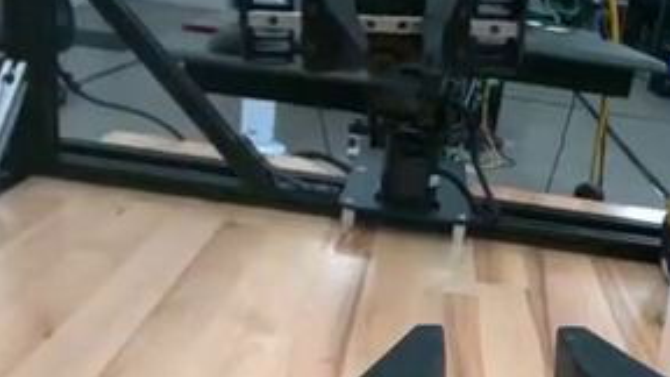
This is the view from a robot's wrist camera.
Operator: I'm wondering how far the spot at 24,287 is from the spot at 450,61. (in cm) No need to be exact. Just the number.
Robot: 33
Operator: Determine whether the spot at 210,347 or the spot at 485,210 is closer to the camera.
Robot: spot at 210,347
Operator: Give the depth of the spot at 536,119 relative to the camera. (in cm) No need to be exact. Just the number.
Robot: 366
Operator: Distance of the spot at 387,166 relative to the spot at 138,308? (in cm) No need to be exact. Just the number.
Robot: 29
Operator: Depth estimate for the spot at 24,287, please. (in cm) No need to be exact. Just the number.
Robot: 54
